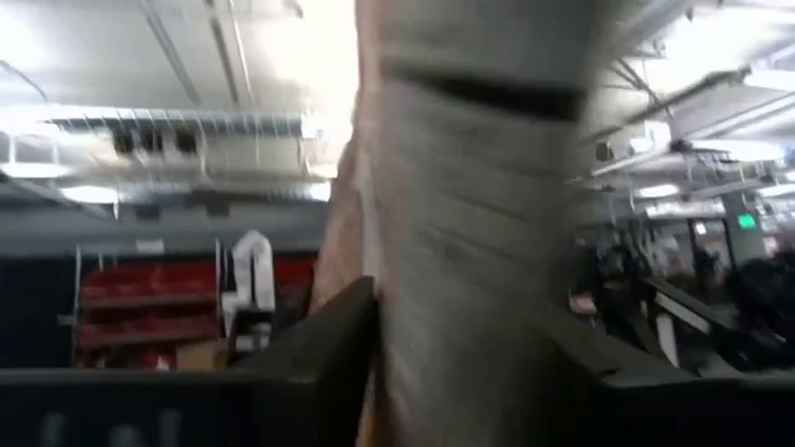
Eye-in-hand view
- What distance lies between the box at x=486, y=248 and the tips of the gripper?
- 34 mm.
